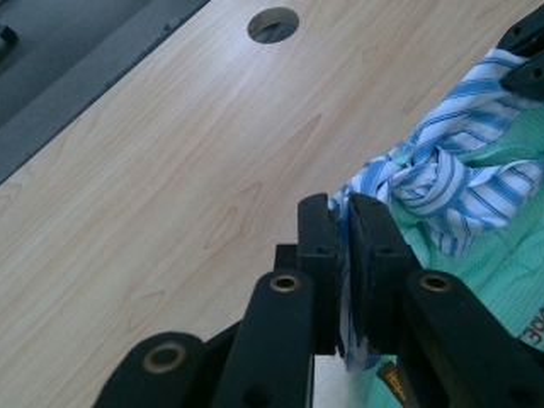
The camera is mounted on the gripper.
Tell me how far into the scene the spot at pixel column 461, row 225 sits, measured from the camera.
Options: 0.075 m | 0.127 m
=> 0.127 m
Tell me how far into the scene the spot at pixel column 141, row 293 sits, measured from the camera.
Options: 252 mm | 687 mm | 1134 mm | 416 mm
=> 252 mm
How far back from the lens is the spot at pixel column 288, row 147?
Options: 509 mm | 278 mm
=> 278 mm
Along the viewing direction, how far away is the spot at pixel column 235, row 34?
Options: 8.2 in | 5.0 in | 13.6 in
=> 13.6 in
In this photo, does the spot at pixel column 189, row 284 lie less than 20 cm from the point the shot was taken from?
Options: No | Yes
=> No
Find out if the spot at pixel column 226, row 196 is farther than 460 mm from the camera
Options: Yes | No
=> No
